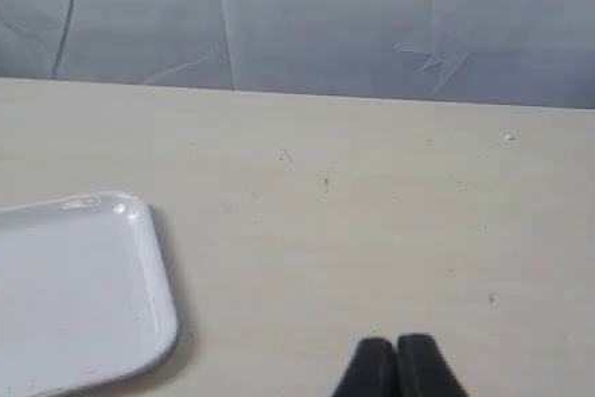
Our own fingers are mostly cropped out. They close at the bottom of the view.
[INFO] lateral correction for the tray @ x=97, y=303: left
[INFO] depth at the tray @ x=97, y=303: 405 mm
